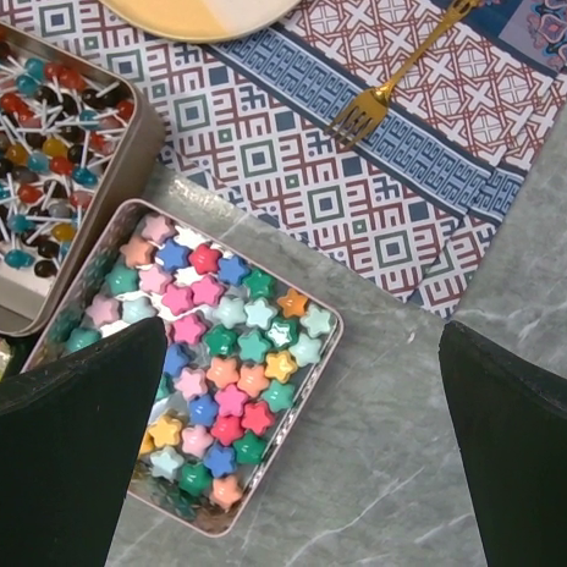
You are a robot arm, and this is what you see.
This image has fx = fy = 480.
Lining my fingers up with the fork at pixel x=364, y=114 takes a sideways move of 4.1 cm to the right.
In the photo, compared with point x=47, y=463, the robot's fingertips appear higher.
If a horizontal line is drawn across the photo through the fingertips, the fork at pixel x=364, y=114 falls above it.
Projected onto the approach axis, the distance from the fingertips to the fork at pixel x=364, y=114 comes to 24.9 cm.
